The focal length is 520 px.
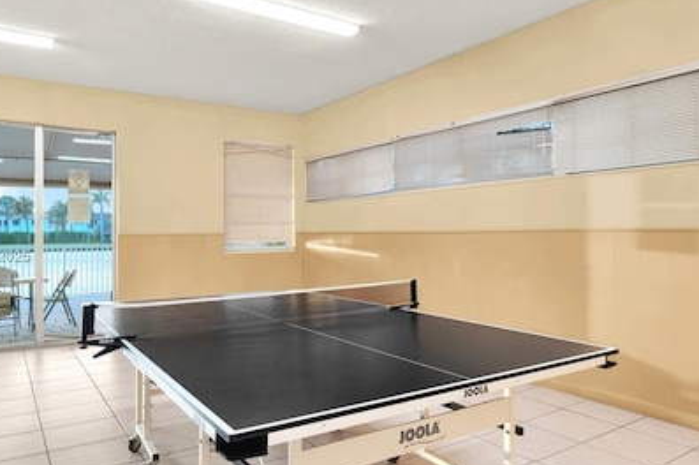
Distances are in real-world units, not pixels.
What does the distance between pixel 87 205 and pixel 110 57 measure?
6.84 feet

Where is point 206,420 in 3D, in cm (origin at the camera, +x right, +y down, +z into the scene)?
(-38, 51, 141)

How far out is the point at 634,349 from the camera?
12.3ft

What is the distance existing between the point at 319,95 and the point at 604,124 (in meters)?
3.96

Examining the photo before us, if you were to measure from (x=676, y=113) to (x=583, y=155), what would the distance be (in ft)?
2.38

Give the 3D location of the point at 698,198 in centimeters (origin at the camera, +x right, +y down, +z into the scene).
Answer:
(234, -23, 344)

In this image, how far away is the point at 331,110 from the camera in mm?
7418

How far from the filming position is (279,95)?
7045 millimetres

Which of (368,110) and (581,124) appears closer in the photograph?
(581,124)

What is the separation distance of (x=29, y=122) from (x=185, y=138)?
178cm

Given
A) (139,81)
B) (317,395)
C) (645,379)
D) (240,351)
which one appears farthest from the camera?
(139,81)

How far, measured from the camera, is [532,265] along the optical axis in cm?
448

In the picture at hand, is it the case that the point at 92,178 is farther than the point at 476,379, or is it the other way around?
the point at 92,178

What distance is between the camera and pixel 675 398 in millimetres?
3488

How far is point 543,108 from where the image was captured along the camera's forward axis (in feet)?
14.8

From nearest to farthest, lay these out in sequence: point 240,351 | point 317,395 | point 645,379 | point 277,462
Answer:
point 317,395 → point 240,351 → point 277,462 → point 645,379

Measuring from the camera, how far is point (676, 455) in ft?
9.82

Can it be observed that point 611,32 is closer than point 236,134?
Yes

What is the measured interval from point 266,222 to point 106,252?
7.23ft

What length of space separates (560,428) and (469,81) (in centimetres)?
331

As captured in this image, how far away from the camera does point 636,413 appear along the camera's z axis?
12.1ft

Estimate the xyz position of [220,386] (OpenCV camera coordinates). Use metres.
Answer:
(-0.42, 0.51, 1.70)

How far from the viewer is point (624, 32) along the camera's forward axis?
387cm
